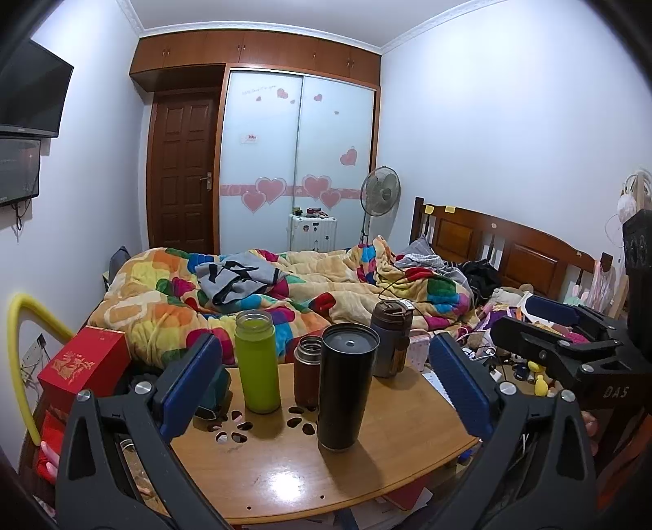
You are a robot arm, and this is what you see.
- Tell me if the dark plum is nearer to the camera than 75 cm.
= no dark plum in view
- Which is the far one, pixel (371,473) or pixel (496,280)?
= pixel (496,280)
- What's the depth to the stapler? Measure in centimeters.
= not in the image
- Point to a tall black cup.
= (346,385)
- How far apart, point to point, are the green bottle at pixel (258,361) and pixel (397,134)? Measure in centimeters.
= 229.7
